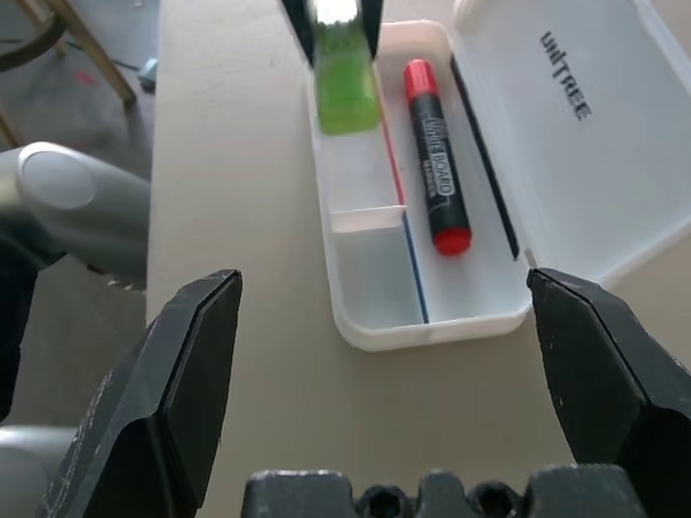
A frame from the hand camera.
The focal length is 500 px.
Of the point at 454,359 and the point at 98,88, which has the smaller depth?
Pretty sure it's the point at 454,359.
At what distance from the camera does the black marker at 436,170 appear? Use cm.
Around 24.4 cm.
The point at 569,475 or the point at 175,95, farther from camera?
the point at 175,95
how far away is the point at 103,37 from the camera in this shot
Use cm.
Roughly 144.0 cm.
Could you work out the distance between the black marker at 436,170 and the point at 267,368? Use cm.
About 12.3 cm apart.
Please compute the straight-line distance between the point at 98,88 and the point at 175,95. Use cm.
They're about 125.7 cm apart.
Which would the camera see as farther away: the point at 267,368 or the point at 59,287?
It's the point at 59,287.
